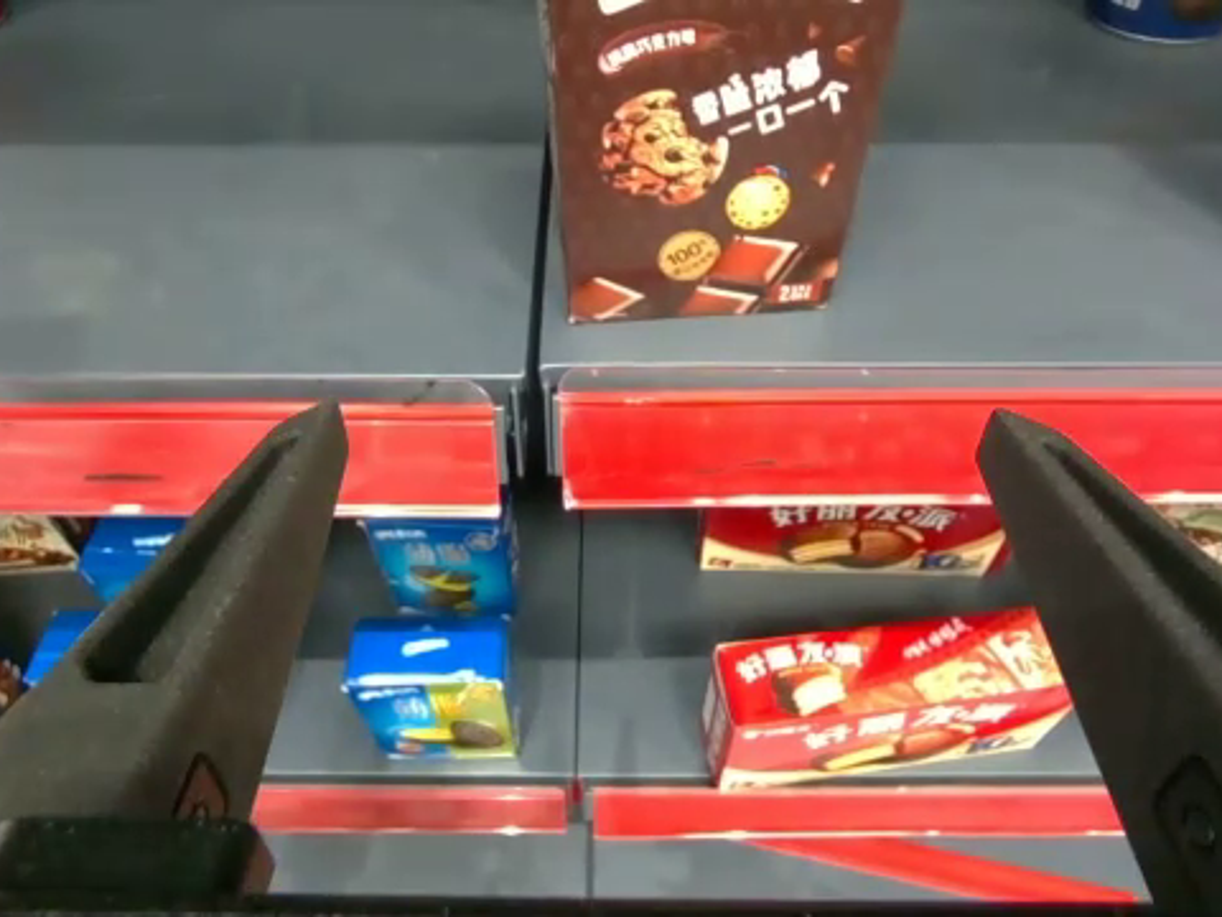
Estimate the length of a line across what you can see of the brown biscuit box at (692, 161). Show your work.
Actual size ≈ 9.7 cm
Edges: (556, 161), (864, 161)
Size in the image = 864 - 556 = 308 px
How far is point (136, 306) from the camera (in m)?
0.298
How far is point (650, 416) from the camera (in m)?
0.283
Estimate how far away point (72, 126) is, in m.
0.373
